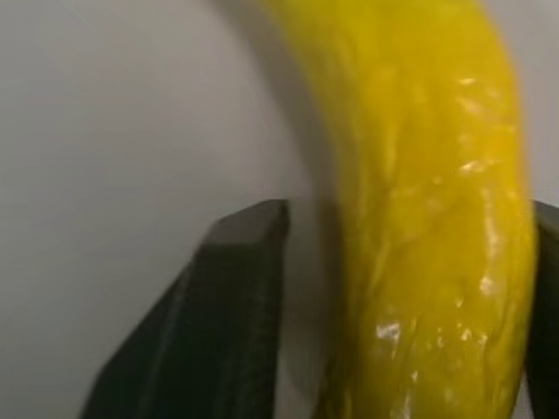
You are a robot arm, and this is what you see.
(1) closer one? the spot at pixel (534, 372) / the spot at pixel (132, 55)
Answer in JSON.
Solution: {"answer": "spot at pixel (534, 372)"}
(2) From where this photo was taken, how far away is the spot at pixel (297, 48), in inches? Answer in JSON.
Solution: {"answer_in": 3.4}
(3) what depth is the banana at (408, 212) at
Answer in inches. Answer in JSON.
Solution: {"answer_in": 2.8}
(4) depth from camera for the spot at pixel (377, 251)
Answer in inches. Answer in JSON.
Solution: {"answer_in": 2.9}
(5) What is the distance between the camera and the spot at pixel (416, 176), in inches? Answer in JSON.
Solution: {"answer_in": 2.9}
